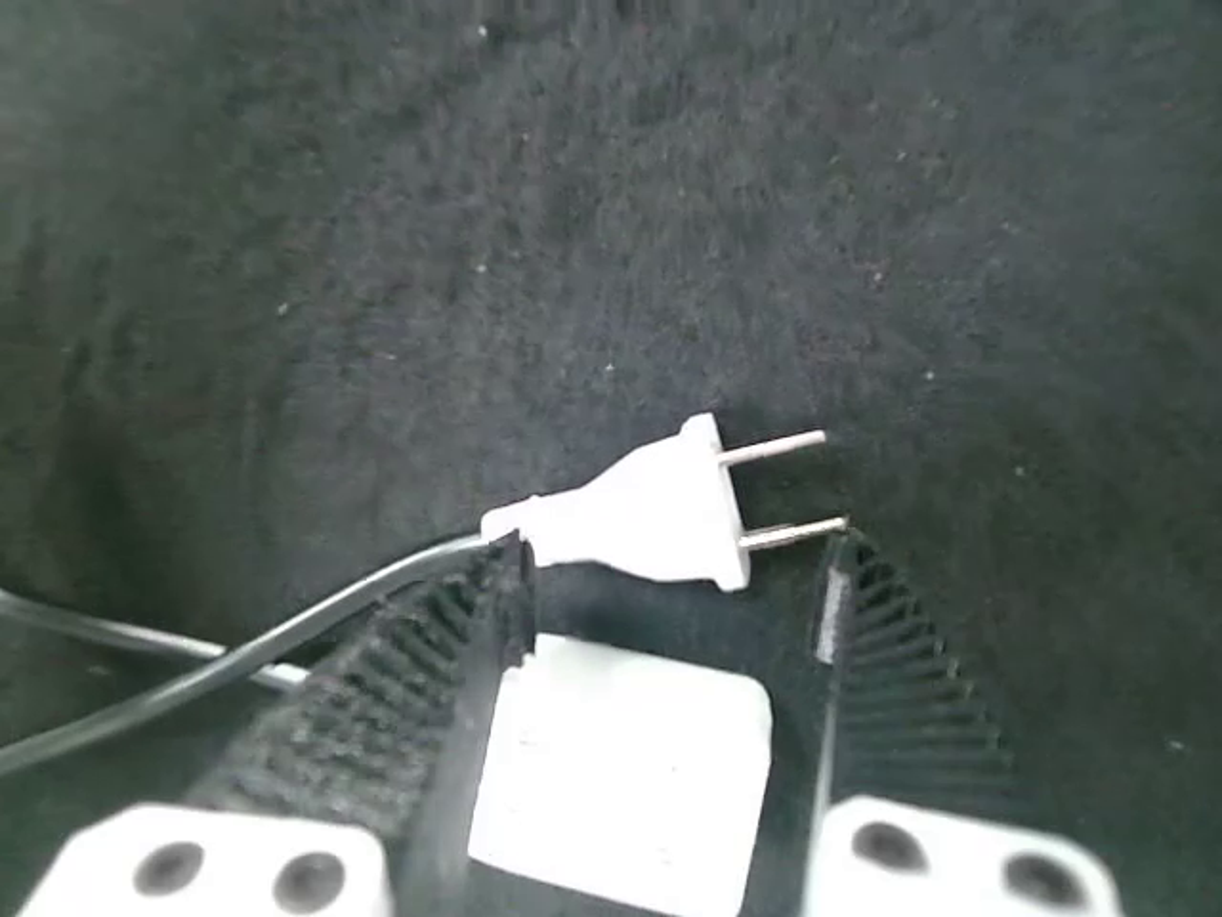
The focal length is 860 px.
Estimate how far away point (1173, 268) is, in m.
0.12
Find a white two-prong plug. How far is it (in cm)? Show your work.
Pixel: (638, 516)
Edge pixels: (655, 582), (673, 436)
Size in pixels = sqrt((673 - 655)^2 + (582 - 436)^2) = 147 px
True size: about 2.2 cm
Depth = focal length * true size / size in pixels = 860 * 2.2 / 147 = 12.9 cm
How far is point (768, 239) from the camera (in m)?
0.13
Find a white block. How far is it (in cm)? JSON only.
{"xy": [623, 765], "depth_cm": 13.2}
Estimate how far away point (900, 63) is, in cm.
12.0
